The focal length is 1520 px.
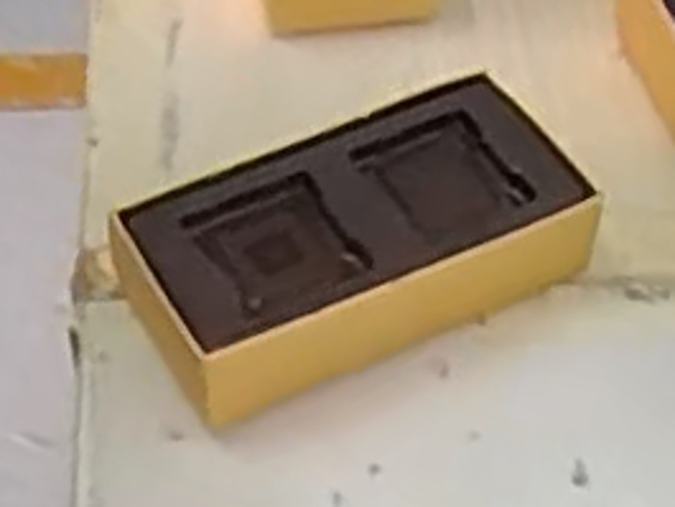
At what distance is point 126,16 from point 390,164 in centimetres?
12.3

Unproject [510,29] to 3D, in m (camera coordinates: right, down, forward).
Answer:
(0.054, -0.069, 0.473)

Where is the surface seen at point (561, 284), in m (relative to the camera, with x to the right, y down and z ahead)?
(0.060, 0.008, 0.412)

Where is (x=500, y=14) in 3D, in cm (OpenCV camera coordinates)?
(5.2, -7.6, 48.4)

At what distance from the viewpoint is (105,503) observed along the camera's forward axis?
364 millimetres

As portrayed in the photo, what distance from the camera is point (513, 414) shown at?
0.380 meters

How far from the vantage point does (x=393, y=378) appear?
0.386 metres

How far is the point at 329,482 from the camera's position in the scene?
1.208 ft

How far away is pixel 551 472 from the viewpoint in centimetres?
37.0

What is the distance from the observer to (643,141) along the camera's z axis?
1.444 ft

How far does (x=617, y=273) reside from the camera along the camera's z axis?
41.3cm

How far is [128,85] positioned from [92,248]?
0.215 feet

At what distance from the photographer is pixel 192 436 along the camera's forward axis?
1.229 feet

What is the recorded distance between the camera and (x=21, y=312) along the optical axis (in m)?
1.408
